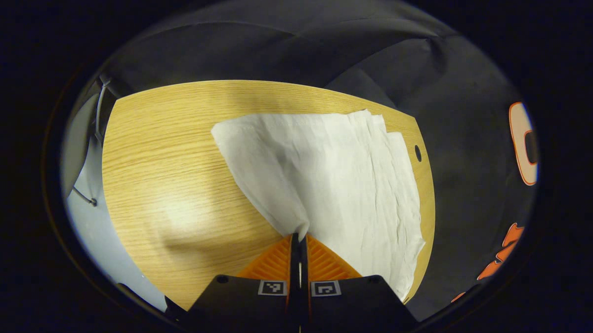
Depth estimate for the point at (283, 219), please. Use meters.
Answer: around 0.143 meters
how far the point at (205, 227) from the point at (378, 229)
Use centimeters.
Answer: around 23.2 centimeters
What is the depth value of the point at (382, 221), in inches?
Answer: around 8.2 inches
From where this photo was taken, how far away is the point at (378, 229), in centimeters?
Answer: around 20.3 centimeters
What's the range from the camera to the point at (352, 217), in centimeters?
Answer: around 18.4 centimeters
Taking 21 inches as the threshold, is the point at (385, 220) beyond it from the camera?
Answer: no
